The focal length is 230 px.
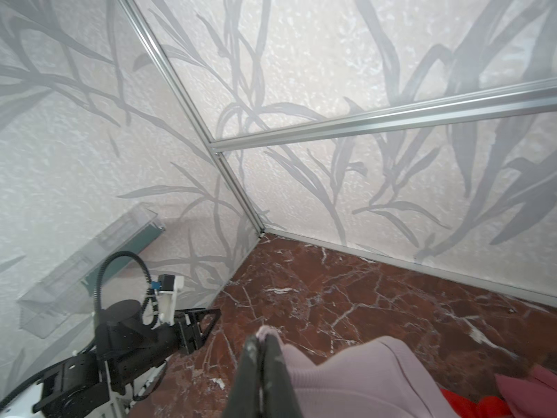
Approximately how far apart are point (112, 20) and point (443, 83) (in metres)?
0.78

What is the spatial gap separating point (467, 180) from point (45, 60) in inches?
36.64

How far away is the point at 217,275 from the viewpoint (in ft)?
3.03

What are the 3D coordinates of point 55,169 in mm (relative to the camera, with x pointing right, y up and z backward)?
(-557, 94, -539)

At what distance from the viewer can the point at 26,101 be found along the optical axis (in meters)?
0.49

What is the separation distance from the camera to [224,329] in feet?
2.36

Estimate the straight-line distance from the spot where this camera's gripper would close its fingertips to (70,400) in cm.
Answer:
40.9

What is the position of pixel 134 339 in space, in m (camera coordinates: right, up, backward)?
(-0.235, -0.199, -0.361)

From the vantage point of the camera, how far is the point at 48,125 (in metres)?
0.52

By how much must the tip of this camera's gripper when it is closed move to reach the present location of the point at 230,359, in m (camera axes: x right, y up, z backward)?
(-0.125, -0.338, -0.544)

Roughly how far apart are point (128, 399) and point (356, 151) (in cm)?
93.5

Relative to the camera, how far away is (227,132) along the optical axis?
75.5 cm

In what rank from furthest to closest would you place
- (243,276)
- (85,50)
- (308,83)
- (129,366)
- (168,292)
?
1. (243,276)
2. (85,50)
3. (308,83)
4. (168,292)
5. (129,366)

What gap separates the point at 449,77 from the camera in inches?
14.56

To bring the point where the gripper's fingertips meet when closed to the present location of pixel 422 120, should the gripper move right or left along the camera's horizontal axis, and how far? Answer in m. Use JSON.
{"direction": "right", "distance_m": 0.234}

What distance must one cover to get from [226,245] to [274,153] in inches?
16.89

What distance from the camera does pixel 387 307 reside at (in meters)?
0.58

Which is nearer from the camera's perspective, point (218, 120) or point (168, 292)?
point (168, 292)

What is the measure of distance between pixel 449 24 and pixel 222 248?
84.1 centimetres

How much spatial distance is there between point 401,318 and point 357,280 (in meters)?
0.14

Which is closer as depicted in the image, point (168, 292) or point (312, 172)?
point (168, 292)

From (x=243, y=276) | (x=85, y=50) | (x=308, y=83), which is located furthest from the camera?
(x=243, y=276)

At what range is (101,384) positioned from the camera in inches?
13.15

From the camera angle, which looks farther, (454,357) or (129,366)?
(454,357)

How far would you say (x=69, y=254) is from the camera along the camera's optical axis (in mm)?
576

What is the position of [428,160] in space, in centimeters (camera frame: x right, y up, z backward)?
(27.9, 8.5, -46.9)

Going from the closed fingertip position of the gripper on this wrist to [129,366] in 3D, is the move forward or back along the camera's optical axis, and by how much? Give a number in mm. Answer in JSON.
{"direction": "forward", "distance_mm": 276}
